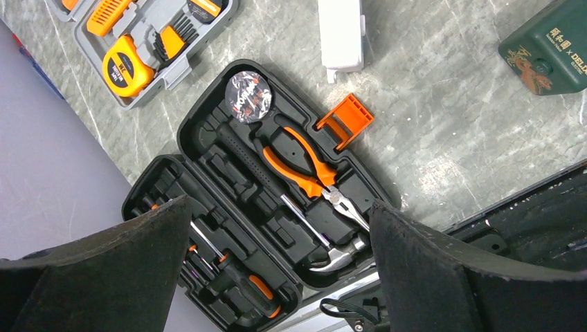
The camera's distance to the spot at pixel [190, 57] comes out to 13 in.
Of the spot at pixel [246, 51] and the spot at pixel [534, 43], the one nearer the lens is the spot at pixel [534, 43].
Of the spot at pixel [399, 148] and the spot at pixel [213, 250], the one farther from the camera is the spot at pixel [213, 250].
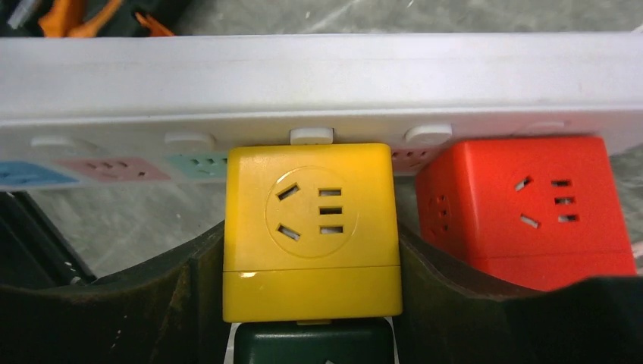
The camera's distance to the spot at pixel [381, 84] comes out to 4 in.
Of the spot at pixel [305, 20] and the spot at pixel [70, 120], the one nearer the lens is the spot at pixel [70, 120].
Of the spot at pixel [22, 214] and the spot at pixel [271, 153], the one farther from the camera is the spot at pixel [22, 214].
